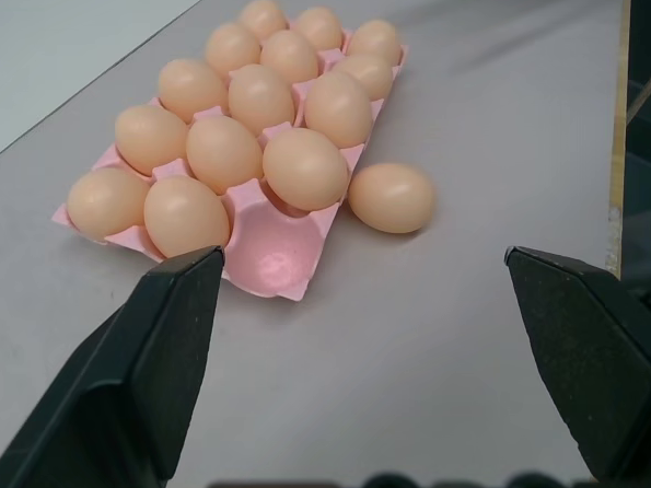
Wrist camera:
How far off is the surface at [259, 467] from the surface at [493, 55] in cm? 34.7 centimetres
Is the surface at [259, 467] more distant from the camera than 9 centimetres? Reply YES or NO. YES
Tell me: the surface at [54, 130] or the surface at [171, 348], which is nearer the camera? The surface at [171, 348]
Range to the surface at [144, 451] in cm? 6.6 centimetres
